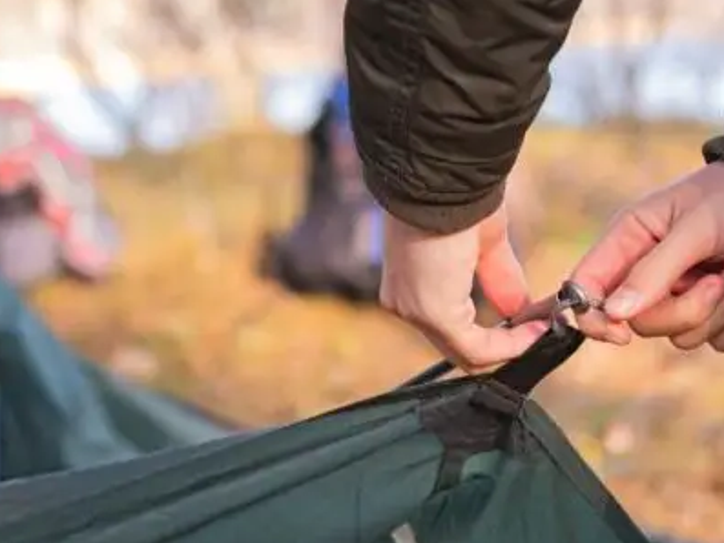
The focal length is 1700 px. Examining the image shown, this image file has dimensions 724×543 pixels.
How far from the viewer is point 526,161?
14.2 ft

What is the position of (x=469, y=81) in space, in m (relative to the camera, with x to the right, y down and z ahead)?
(0.05, -0.08, 0.74)

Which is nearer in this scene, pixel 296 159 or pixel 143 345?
pixel 143 345

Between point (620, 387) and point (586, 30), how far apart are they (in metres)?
1.58

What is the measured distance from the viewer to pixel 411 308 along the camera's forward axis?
887 mm

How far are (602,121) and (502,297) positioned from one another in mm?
3773

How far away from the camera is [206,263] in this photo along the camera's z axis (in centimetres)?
402

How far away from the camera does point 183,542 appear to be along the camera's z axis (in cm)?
114

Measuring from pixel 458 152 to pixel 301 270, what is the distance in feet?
9.68

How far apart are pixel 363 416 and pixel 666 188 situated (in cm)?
32

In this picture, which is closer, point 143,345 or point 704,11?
point 143,345

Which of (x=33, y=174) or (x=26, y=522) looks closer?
(x=26, y=522)

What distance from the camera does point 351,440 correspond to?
1.17 m

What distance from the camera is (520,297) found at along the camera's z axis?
39.4 inches

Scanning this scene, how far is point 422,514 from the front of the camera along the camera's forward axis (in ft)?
3.94

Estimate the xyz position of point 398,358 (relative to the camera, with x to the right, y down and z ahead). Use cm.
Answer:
(7, 17, 342)

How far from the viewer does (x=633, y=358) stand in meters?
3.34

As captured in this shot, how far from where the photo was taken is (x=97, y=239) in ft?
12.8

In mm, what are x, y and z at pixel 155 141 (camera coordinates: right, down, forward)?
(-603, -382, 4954)

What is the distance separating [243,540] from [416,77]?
50 cm

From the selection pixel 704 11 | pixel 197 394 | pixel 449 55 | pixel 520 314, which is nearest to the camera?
pixel 449 55

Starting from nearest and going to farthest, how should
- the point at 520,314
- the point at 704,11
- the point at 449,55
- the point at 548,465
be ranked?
the point at 449,55, the point at 520,314, the point at 548,465, the point at 704,11

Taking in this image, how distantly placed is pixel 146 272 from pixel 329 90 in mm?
613
